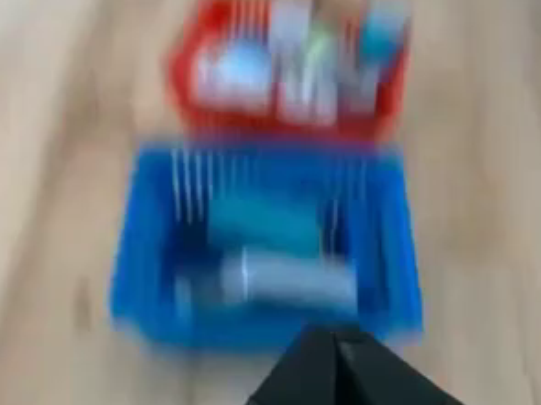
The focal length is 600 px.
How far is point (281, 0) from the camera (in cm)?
55.2
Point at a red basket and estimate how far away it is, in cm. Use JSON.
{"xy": [228, 15], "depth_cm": 45.3}
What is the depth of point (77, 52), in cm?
49.4
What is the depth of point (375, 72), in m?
0.419
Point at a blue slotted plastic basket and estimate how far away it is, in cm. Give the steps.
Pixel: (347, 180)
Endpoints: (120, 246), (413, 246)
Size in pixels = 413 − 120 = 293 px
Real size ≈ 15.5 cm
Depth = focal length × real size / size in pixels = 600 × 15.5 / 293 = 31.7 cm
